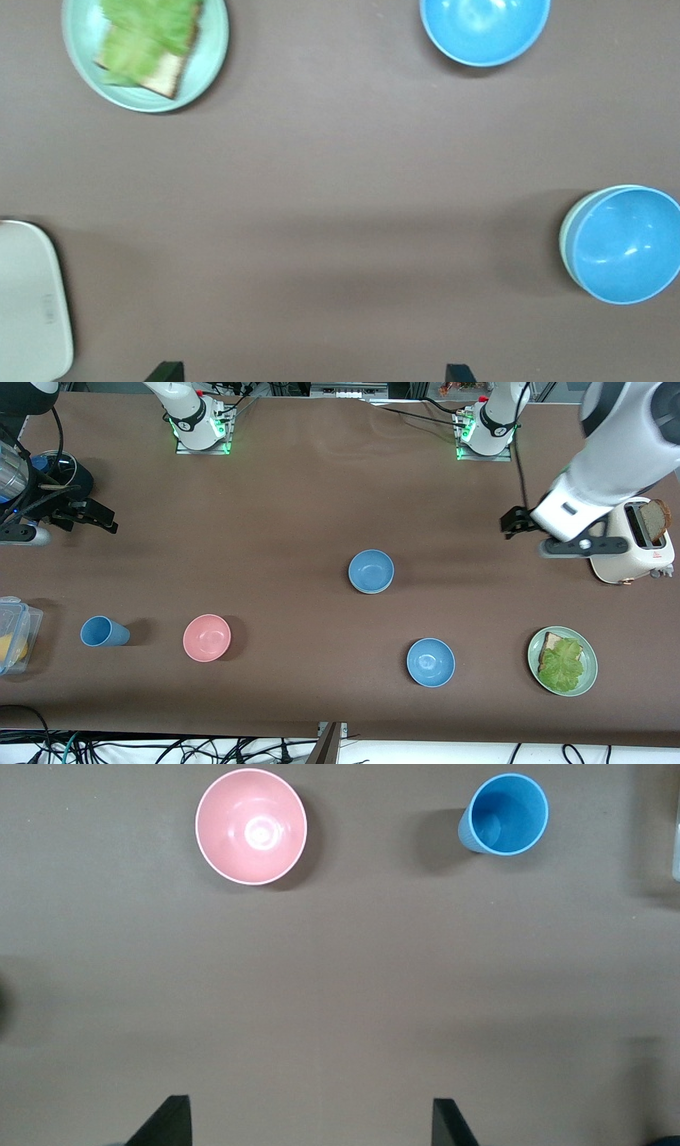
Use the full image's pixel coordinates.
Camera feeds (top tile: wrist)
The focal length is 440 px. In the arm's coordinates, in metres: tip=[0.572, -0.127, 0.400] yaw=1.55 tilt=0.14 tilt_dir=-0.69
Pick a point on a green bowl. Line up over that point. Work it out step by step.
Green bowl: at (565, 246)
Spot straight below the gripper: (363, 194)
Offset right in the image ≈ 0.234 m
Offset up in the image ≈ -0.055 m
Image right, in the arm's axes = (cos(yaw), sin(yaw)) = (cos(1.55), sin(1.55)) = (0.021, 1.000)
Image up, in the arm's axes = (-sin(yaw), cos(yaw)) = (-1.000, 0.021)
Move = offset right × image right + offset up × image up = 0.234 × (0.021, 1.000) + (-0.055) × (-1.000, 0.021) = (0.060, 0.233) m
Target = tip + move = (0.572, -0.127) + (0.060, 0.233) = (0.632, 0.106) m
Length of the move = √(0.060² + 0.233²) = 0.241 m
Lined up already (within 0.02 m)? 0.241 ≥ 0.02, so no
